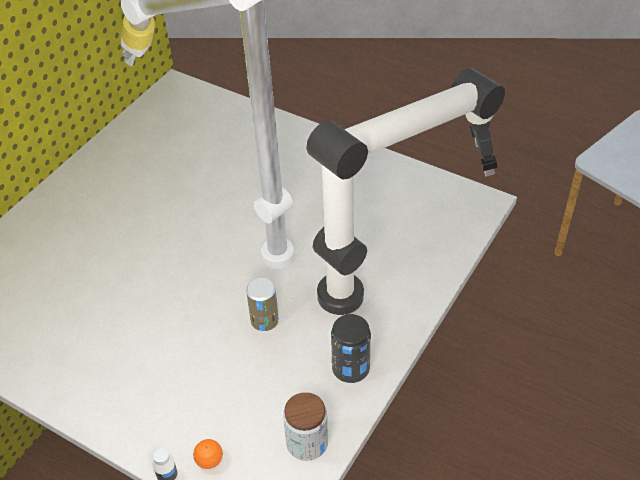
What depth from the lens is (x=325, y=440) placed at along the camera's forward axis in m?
1.787

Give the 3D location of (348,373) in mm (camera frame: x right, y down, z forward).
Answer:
(61, 287, 1897)

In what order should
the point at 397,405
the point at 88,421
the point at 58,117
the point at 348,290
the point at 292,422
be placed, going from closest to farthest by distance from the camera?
the point at 292,422
the point at 88,421
the point at 348,290
the point at 58,117
the point at 397,405

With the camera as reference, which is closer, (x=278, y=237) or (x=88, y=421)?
(x=88, y=421)

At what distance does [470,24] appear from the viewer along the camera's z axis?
4.182 m

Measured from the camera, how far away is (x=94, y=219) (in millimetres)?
2288

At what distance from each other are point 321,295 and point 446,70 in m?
2.290

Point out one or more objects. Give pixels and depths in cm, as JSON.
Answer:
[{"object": "jar", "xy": [305, 426], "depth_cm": 171.1}, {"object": "can", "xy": [262, 304], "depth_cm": 195.3}]

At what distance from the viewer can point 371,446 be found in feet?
9.113

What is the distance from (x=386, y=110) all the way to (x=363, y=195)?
1.641 meters

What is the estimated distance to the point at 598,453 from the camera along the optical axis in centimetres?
274.1

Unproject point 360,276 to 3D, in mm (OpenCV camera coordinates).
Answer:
(98, 88, 2135)

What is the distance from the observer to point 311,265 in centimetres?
216.3

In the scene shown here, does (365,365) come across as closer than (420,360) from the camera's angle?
Yes

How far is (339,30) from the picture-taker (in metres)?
4.235

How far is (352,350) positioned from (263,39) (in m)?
0.655

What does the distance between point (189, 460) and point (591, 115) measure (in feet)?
8.775

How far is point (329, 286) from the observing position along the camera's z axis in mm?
2031
